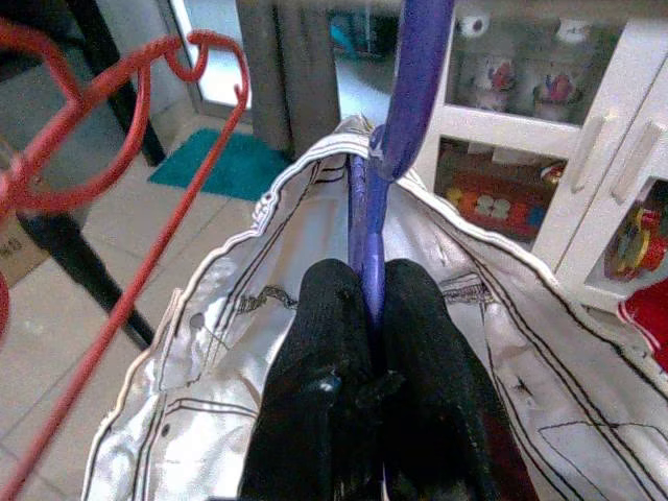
Estimate depth: point (430, 361). Reply in plain English. Somewhere near 0.062m.
Need the farther of point (513, 113) and point (492, 211) from the camera. Reply in plain English. The more distant is point (492, 211).
distance camera point (648, 229)
Reply in plain English. Depth: 0.780m.
How far does the camera sit from point (447, 359)? Reply in plain English. 0.063m from the camera.
What's the depth to point (509, 44)? Reply in plain English. 0.690m or so.
